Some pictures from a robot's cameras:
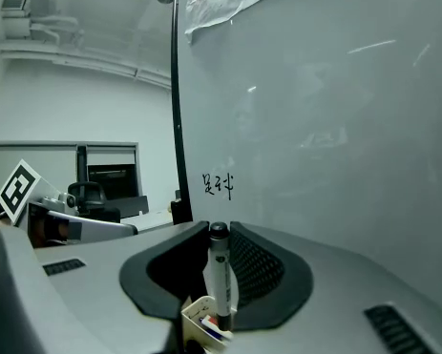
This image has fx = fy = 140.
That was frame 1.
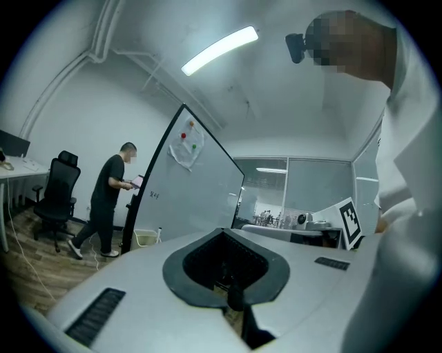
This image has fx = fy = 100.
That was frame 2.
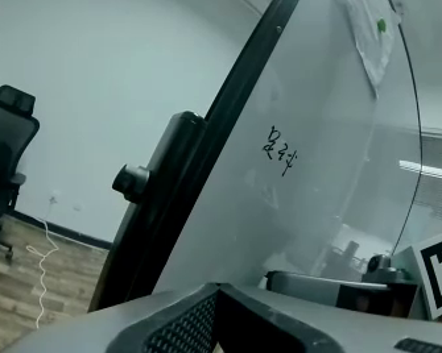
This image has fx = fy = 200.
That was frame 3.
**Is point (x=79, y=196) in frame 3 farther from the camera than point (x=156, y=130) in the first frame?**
Nope.

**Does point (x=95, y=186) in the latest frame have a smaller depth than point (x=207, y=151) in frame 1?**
Nope.

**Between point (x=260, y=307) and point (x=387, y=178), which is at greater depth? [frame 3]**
Point (x=387, y=178).

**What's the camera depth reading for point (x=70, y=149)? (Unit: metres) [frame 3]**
~1.58 metres.

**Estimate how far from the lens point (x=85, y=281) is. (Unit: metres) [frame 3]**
~1.28 metres.

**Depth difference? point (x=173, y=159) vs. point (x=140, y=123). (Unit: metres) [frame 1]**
~0.39 metres.

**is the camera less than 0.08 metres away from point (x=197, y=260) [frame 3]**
Nope.

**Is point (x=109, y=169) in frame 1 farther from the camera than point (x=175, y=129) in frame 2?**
Yep.

